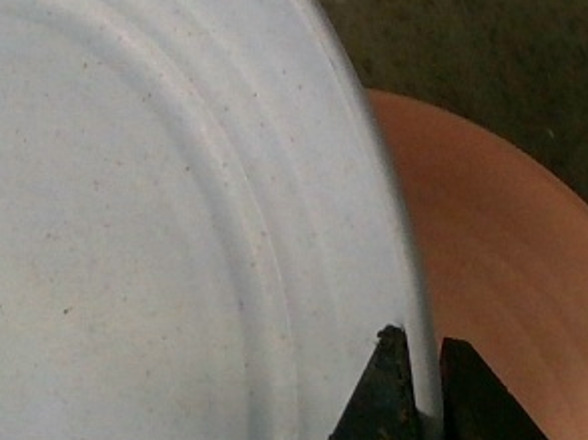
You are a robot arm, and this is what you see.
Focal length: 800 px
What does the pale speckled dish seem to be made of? It looks like glazed ceramic or stoneware.
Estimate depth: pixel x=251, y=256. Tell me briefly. Approximately 12.7 cm.
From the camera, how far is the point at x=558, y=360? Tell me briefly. 18.5 cm, roughly.
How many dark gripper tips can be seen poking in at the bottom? Two tips.
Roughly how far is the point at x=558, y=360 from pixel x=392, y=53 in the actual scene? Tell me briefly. Around 11.6 cm, point to point.
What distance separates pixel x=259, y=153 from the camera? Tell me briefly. Close to 12.5 cm.
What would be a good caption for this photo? A speckled pale dish overlaps a round terracotta-colored one as dark gripper tips reach its rim.
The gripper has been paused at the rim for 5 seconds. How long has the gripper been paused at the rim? It has been paused for 5 seconds.
